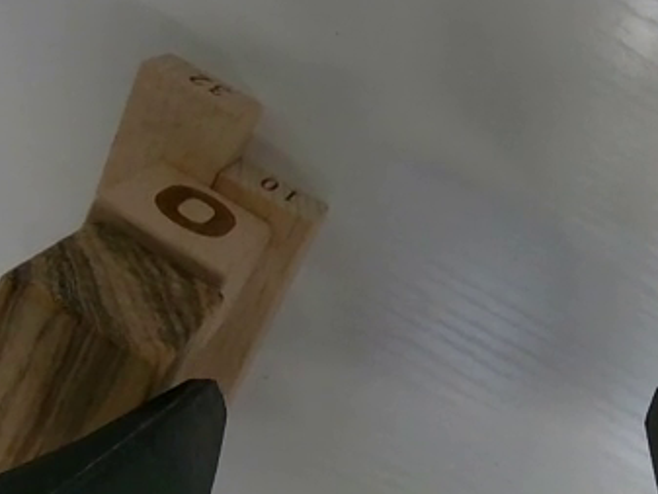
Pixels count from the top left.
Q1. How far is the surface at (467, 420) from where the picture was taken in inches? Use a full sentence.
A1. The photo places the surface at (467, 420) at a depth of 7.9 inches.

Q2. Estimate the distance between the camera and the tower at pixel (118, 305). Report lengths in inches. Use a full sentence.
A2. The camera sees the tower at pixel (118, 305) at a depth of 5.4 inches.

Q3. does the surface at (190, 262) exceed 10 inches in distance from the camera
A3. no

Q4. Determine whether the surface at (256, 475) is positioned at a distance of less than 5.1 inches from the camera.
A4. no

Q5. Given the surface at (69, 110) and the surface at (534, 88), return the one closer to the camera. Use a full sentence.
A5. Between the surface at (534, 88) and the surface at (69, 110), the nearer to the camera turns out to be the surface at (534, 88).

